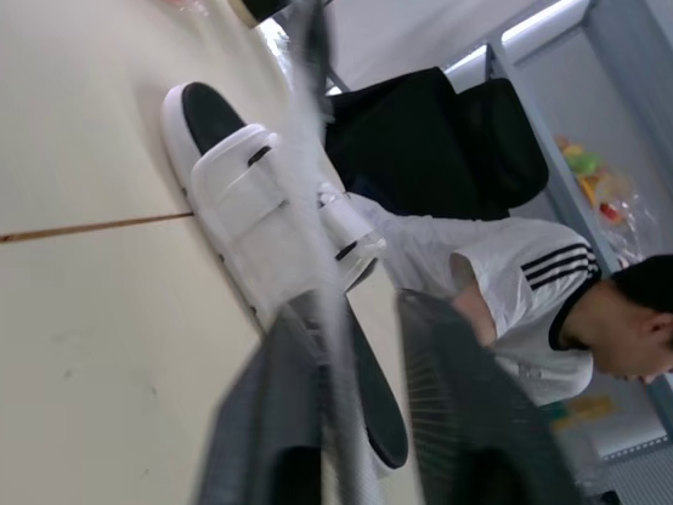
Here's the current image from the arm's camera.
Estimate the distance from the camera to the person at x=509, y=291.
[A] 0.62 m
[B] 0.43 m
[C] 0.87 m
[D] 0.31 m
[C]
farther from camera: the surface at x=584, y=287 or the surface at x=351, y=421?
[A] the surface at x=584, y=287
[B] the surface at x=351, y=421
[A]
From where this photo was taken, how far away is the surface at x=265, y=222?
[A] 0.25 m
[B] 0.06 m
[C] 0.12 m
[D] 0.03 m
[A]
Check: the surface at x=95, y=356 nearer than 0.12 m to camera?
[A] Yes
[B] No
[B]
